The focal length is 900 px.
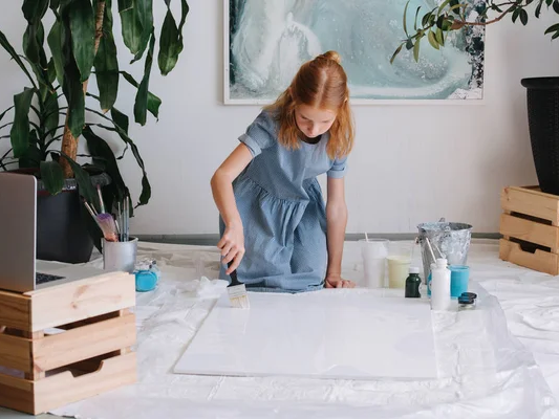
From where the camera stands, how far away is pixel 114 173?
10.8 feet

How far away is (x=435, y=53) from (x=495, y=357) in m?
1.85

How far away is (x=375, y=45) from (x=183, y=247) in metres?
1.11

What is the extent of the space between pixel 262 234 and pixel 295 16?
1.18 m

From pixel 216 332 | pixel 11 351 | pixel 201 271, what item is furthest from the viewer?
pixel 201 271

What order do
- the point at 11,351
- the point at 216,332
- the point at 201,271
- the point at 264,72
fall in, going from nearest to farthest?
the point at 11,351, the point at 216,332, the point at 201,271, the point at 264,72

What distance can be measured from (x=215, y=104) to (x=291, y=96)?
112 centimetres

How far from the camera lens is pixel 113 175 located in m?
3.28

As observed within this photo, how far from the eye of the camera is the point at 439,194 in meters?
3.75

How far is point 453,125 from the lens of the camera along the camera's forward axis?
3.70m

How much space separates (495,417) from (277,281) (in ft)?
3.43

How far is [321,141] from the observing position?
2665mm

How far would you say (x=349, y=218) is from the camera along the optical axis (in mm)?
3731

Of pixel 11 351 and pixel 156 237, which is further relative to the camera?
pixel 156 237

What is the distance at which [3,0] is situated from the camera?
354 centimetres

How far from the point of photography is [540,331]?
2.43m

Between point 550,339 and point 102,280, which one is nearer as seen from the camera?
point 102,280

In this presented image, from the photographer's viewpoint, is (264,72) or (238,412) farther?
(264,72)

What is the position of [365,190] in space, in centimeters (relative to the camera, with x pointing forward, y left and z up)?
(373, -35, 8)

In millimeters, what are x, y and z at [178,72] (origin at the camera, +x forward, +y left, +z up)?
(3620, 403, 548)

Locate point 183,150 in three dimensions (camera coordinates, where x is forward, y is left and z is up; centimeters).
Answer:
(366, 39, 24)

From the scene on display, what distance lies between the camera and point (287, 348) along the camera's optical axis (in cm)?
207

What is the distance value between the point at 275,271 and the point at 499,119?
1460 mm
